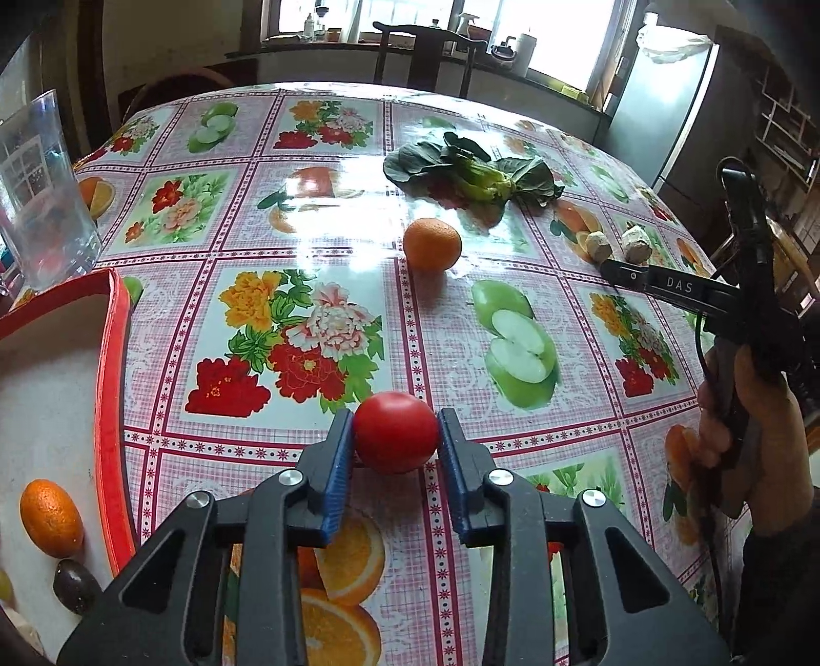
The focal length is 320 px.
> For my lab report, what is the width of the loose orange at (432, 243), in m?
0.03 m wide.
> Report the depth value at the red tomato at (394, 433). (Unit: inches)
I'd estimate 4 in.
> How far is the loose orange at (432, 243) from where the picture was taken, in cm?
About 17 cm from the camera.
